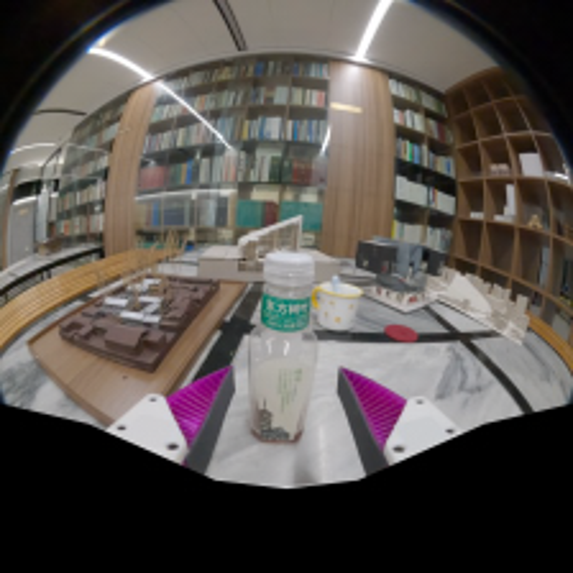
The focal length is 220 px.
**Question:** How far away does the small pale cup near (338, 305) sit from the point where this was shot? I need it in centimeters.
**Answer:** about 46.8 centimetres

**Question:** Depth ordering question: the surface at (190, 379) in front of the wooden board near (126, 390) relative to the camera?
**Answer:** no

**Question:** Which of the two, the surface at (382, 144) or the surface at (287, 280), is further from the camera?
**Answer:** the surface at (382, 144)

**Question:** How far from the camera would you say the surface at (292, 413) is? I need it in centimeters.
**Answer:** about 19.0 centimetres

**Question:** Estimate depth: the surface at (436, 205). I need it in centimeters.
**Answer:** about 206.9 centimetres

